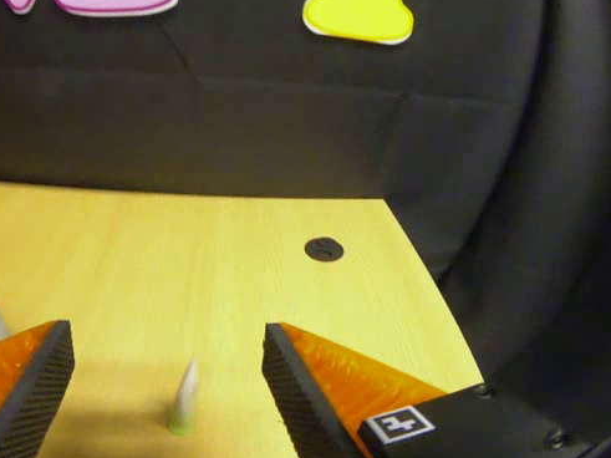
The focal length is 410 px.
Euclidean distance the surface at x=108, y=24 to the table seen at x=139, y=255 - 0.331 m.
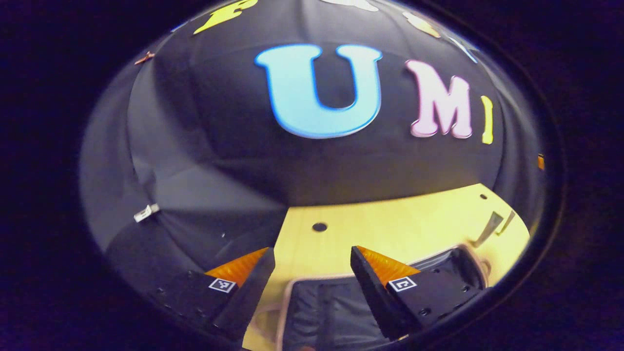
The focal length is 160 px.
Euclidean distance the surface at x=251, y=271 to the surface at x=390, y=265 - 0.103 m.
